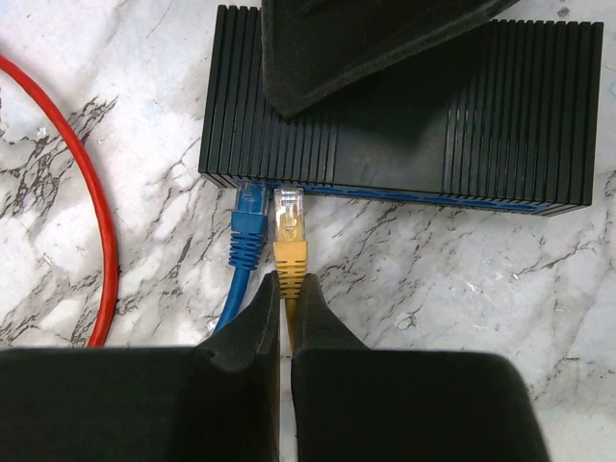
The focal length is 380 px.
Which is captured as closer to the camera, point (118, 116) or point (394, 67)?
point (394, 67)

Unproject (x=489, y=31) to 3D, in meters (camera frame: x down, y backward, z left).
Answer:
(-0.073, -0.133, -0.064)

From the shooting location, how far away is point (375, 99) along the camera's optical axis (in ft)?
0.446

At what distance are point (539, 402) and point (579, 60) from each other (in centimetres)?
13.1

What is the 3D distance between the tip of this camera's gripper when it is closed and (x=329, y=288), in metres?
0.019

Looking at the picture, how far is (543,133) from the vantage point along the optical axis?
130 mm

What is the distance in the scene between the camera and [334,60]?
0.110 meters

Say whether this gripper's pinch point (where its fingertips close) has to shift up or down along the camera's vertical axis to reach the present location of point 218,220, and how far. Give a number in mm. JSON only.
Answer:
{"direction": "up", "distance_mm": 25}

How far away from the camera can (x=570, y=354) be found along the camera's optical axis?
151 mm

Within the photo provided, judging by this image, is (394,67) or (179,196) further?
(179,196)

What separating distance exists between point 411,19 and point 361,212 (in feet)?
0.262

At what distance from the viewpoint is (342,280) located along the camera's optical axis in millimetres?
160

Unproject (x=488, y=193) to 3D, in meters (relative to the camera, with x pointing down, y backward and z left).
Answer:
(-0.015, -0.131, -0.062)

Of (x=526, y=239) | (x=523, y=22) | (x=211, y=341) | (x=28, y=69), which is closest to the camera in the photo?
(x=211, y=341)

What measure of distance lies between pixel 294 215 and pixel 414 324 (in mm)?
67

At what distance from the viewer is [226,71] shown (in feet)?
0.459

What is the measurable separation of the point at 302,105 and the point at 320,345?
8.1cm

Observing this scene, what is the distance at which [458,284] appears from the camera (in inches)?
6.14

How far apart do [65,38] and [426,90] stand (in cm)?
16.9

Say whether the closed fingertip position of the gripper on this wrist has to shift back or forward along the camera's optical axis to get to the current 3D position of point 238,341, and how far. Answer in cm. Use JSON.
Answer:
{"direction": "back", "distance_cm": 6.6}

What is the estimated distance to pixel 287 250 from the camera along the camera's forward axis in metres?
0.145

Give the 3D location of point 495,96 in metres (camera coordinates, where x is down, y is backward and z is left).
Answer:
(-0.049, -0.133, -0.065)

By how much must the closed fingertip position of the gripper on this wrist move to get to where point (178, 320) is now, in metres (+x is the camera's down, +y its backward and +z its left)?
(0.018, -0.016, 0.051)

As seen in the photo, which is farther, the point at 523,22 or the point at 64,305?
the point at 64,305

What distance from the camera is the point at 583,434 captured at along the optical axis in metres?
0.149

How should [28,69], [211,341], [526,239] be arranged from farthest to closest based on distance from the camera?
[28,69], [526,239], [211,341]

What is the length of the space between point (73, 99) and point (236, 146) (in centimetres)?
9.6
